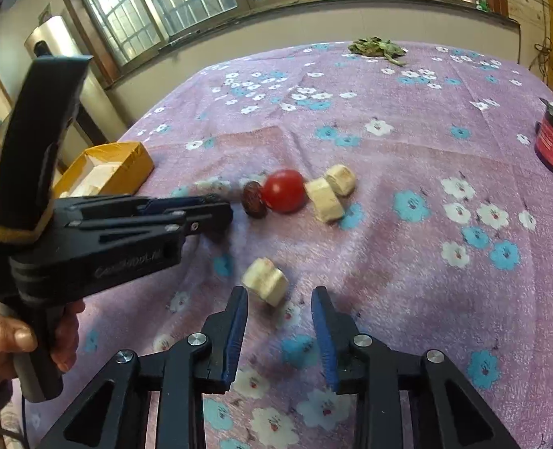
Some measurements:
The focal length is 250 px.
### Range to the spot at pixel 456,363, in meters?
Its depth is about 0.085 meters.

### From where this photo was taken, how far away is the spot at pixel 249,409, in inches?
Estimated at 4.0 inches.

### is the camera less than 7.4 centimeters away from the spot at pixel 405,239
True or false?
False

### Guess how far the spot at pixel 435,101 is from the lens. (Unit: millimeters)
That's 219 millimeters.

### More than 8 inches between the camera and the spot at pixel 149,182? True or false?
True

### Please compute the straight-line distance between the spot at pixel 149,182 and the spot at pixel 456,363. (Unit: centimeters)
Around 33.7 centimeters, point to point.

